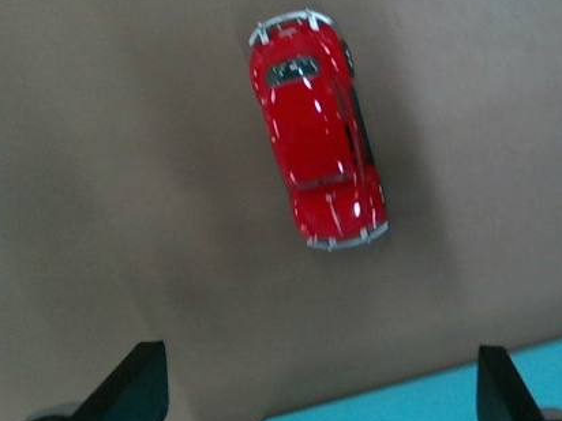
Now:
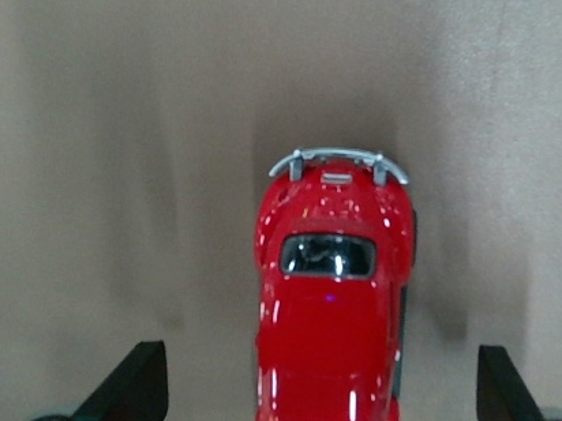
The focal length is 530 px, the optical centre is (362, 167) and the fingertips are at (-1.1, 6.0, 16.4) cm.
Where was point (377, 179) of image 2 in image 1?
[311, 25]
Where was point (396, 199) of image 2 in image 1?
[323, 31]
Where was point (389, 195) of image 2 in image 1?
[319, 29]
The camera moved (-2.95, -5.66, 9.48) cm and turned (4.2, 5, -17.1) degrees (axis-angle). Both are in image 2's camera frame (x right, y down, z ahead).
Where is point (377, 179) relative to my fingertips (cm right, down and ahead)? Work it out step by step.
In image 1: (311, 25)
Lens distortion: small
Corrected for the turn = (311, 25) rotated by (-4.2, -5, 17.1) degrees = (304, 49)
Parallax in y = 49 - 179 = -130 px
Pixels from centre = 49 - 167 = -118 px
Depth = (focal length × move down - pixels from centre × move ahead) / parallax = (530 × (-5.66) - (-118) × 9.48) / (-130) = (-2999.8 - (-1118.64)) / (-130) = -1881.16 / (-130) = 14.5 cm
Right of the camera = (x - centre x) × depth / focal length = (377 - 362) × 14.5 / 530 = 0.4 cm
Down from the camera = (y - centre y) × depth / focal length = (179 - 167) × 14.5 / 530 = 0.3 cm
From the fingertips = (right, down, depth) - fingertips = (0.4, 0.3, 14.5) - (-1.1, 6.0, 16.4) = (1.5, -5.7, -1.9) cm
If I closed now, would that point be between the fingertips? no
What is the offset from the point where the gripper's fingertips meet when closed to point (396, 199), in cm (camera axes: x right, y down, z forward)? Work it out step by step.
In image 1: (323, 31)
Lens distortion: small
Corrected for the turn = (323, 31) rotated by (-4.2, -5, 17.1) degrees = (314, 58)
Parallax in y = 58 - 199 = -141 px
Pixels from centre = 58 - 167 = -109 px
Depth = (focal length × move down - pixels from centre × move ahead) / parallax = (530 × (-5.66) - (-109) × 9.48) / (-141) = (-2999.8 - (-1033.32)) / (-141) = -1966.48 / (-141) = 13.9 cm
Right of the camera = (x - centre x) × depth / focal length = (396 - 362) × 13.9 / 530 = 0.9 cm
Down from the camera = (y - centre y) × depth / focal length = (199 - 167) × 13.9 / 530 = 0.8 cm
From the fingertips = (right, down, depth) - fingertips = (0.9, 0.8, 13.9) - (-1.1, 6.0, 16.4) = (2.0, -5.2, -2.5) cm
If I closed now, would that point be between the fingertips? no
